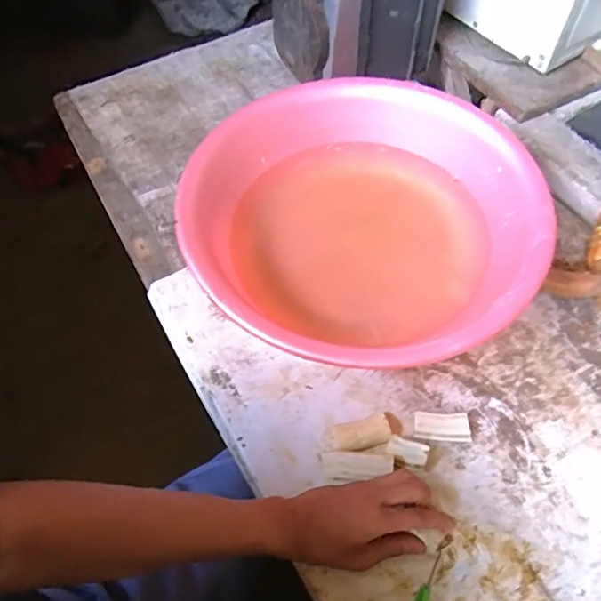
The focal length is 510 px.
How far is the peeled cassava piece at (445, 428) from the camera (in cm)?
53.9
